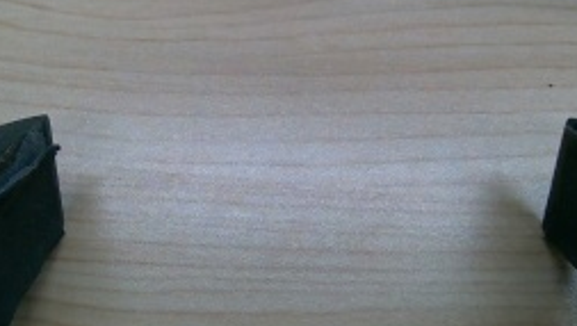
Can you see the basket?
no
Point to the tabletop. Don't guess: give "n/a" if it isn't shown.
(281, 26)
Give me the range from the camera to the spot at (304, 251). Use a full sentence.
In camera coordinates, the spot at (304, 251) has a depth of 9.6 cm.
